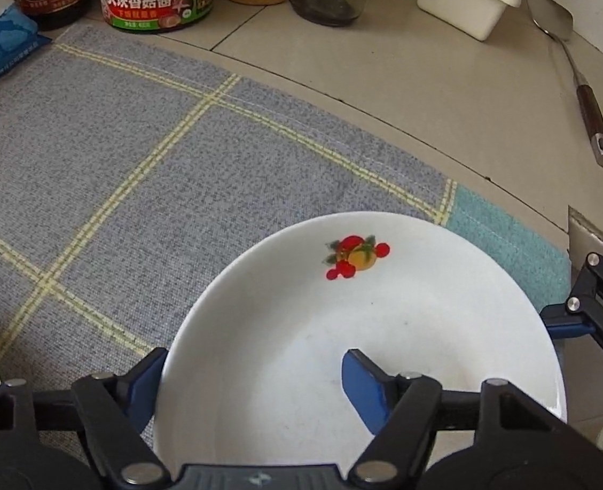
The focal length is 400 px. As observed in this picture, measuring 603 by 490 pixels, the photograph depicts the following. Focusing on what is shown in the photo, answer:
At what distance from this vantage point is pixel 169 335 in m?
0.16

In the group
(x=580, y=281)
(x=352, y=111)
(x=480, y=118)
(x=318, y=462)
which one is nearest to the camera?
(x=318, y=462)

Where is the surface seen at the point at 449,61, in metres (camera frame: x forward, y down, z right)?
(0.322, -0.168, 0.139)

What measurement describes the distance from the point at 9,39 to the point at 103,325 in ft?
0.75

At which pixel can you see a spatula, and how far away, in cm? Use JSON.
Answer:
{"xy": [574, 74], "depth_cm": 38.0}

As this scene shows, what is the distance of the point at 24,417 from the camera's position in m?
0.07

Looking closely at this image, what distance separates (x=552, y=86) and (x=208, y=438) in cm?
46.9

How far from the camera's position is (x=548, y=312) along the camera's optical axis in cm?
16.7

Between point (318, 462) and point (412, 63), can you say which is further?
point (412, 63)

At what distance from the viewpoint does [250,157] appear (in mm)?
216

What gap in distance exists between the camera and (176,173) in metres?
0.20

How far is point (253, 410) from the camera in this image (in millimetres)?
141

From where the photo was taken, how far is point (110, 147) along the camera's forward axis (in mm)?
203

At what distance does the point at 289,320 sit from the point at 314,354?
0.02 m

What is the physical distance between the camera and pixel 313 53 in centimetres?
28.1

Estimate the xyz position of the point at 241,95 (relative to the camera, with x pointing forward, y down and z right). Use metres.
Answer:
(0.240, -0.096, -0.036)

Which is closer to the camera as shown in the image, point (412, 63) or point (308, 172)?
point (308, 172)

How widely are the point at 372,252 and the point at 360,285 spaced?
1.5cm

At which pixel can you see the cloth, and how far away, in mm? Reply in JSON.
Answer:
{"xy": [136, 160], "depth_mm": 202}
